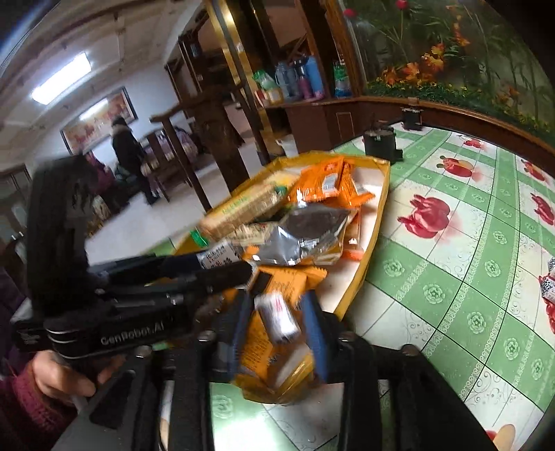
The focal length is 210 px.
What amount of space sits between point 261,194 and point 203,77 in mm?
3756

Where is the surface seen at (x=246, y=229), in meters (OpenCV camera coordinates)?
(-0.028, -0.010, 0.212)

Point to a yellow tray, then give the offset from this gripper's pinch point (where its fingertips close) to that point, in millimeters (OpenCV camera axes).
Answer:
(373,235), offset (76, -39, 24)

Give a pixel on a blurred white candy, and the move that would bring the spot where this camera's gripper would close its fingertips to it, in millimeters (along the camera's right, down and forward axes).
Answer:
(278, 316), offset (1, 12, -1)

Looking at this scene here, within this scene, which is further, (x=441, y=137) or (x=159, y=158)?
(x=159, y=158)

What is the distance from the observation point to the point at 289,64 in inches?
50.25

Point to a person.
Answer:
[126, 149]

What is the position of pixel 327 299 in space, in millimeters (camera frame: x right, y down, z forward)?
(46, 52, 174)

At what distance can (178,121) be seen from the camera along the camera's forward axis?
11.919 feet

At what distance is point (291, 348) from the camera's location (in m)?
0.14

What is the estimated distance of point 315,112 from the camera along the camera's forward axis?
1.28 meters

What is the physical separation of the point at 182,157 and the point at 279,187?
71.1 centimetres

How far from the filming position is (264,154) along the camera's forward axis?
3.194 ft

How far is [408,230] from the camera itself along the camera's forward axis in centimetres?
20.3

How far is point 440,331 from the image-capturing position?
117 millimetres

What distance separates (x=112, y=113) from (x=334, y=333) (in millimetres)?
5238

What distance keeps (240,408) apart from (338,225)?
0.556 feet

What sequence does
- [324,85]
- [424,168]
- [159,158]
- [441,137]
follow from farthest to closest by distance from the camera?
[159,158]
[324,85]
[441,137]
[424,168]

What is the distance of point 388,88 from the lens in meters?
0.91

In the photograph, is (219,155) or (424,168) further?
(219,155)
